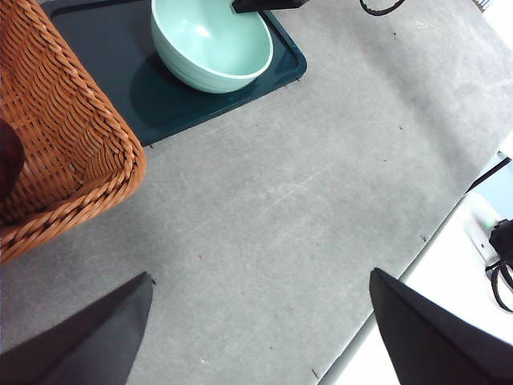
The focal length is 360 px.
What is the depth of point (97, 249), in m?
0.280
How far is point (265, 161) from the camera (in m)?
0.384
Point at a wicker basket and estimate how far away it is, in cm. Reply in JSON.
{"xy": [86, 160], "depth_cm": 27.8}
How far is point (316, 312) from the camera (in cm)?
34.1
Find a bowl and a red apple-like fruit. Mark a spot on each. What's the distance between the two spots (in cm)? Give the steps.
Bowl: at (216, 48), depth: about 40.6 cm
Red apple-like fruit: at (11, 147), depth: about 22.4 cm
Offset in the image plane: about 16.8 cm
Depth offset = 40.6 - 22.4 = 18.2 cm
Straight-line distance = sqrt(offset in the image plane^2 + depth offset^2) = sqrt(16.8^2 + 18.2^2) = 24.8 cm
